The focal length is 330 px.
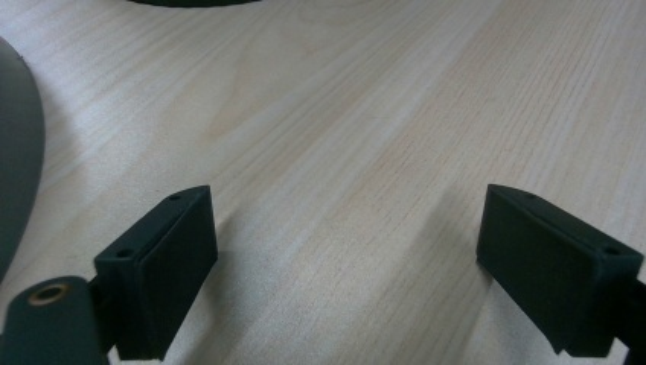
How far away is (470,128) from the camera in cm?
12.7

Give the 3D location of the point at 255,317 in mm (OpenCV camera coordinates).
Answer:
(-19, 38, 94)

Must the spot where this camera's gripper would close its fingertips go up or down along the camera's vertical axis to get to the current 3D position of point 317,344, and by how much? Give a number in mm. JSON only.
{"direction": "down", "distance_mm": 37}

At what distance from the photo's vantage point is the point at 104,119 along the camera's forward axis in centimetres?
12.7

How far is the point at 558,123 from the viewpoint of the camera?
12.8cm

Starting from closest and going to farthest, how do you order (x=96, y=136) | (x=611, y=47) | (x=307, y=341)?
(x=307, y=341), (x=96, y=136), (x=611, y=47)

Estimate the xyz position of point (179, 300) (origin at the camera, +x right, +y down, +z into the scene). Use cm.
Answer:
(-3.1, 2.6, 7.2)

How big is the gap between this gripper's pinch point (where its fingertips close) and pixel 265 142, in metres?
0.039

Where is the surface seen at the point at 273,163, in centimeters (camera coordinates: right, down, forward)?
(-1.7, -0.7, 11.8)

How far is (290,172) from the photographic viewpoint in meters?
0.116

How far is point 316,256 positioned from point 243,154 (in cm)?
4.6

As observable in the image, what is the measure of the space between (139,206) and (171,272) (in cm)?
5.2

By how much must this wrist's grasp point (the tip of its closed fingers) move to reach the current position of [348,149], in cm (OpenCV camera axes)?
(0.0, -2.0, 0.8)

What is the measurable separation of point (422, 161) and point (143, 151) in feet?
0.332

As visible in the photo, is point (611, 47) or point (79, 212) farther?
point (611, 47)

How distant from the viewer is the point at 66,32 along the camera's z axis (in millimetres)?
150

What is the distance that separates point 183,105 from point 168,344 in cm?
9.3

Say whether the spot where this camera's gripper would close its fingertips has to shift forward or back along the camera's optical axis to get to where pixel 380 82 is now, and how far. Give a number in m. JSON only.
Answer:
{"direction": "forward", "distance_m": 0.024}

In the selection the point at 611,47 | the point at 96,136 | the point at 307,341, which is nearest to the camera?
the point at 307,341

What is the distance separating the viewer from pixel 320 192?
0.113 metres

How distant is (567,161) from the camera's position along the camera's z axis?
4.72 inches

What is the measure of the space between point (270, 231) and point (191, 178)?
0.114 feet

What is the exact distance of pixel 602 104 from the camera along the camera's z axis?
0.133 m

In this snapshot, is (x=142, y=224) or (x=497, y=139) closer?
(x=142, y=224)

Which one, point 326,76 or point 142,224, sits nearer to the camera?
point 142,224

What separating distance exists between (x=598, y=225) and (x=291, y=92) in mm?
118

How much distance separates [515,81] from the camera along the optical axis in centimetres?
13.9
